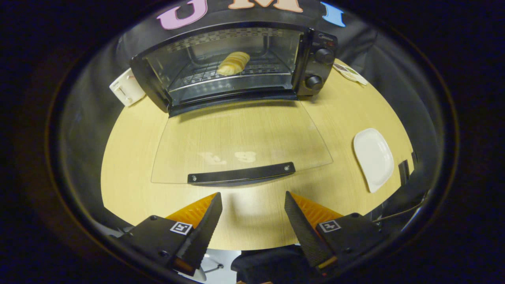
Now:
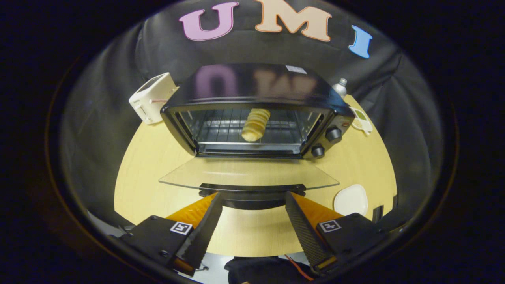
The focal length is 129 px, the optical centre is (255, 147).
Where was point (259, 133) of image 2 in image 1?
[237, 66]
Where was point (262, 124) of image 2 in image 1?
[241, 60]
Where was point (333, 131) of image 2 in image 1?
[321, 50]
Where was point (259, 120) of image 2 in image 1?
[237, 57]
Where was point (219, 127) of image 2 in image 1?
[195, 80]
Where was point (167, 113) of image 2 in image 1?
[136, 63]
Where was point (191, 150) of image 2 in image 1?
[164, 105]
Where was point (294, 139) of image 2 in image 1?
[282, 76]
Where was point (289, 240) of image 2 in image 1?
hidden
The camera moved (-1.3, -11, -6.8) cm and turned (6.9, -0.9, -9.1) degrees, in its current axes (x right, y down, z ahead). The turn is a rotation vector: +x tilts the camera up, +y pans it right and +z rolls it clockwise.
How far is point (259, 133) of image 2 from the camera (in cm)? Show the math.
In image 1: (237, 66)
Lens distortion: too large to triangulate
Depth by eye ≈ 26.5 cm
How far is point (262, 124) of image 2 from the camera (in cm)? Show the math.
In image 1: (241, 60)
Lens distortion: too large to triangulate
Depth by eye ≈ 27.9 cm
